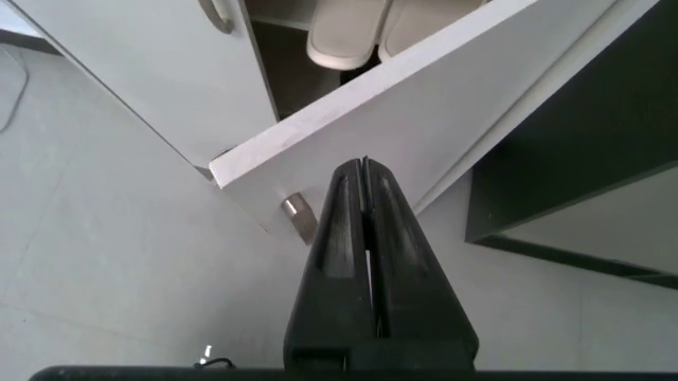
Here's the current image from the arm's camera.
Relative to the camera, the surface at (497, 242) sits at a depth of 0.94m.
